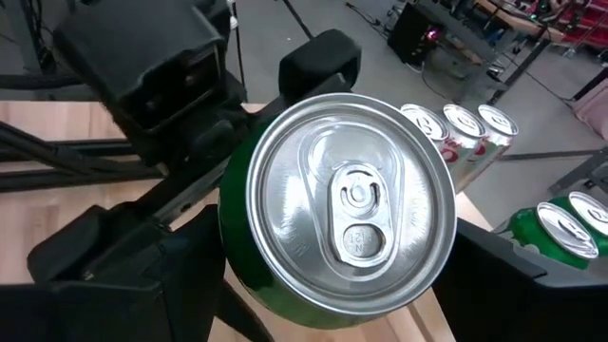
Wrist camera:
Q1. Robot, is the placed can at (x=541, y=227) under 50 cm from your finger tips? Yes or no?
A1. yes

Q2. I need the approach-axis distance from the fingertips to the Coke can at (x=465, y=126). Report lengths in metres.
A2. 0.240 m

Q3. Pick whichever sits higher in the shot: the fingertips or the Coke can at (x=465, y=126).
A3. the Coke can at (x=465, y=126)

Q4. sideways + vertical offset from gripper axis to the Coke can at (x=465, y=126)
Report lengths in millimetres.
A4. 171 mm right, then 22 mm down

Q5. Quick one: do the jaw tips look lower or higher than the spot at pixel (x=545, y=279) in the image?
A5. higher

